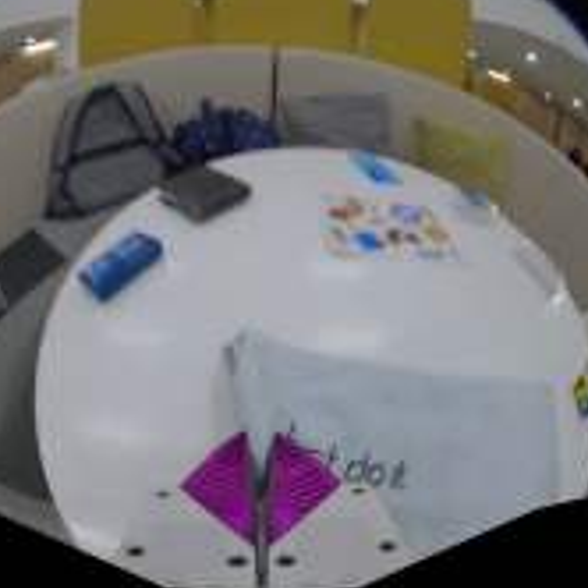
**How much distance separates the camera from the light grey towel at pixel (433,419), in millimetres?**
227 mm

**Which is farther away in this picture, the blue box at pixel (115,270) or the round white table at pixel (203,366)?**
the blue box

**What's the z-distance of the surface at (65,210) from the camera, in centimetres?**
76 cm

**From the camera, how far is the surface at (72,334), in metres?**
0.25 m

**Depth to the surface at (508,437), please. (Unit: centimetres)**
21 cm

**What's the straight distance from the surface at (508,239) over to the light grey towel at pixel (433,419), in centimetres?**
45 cm

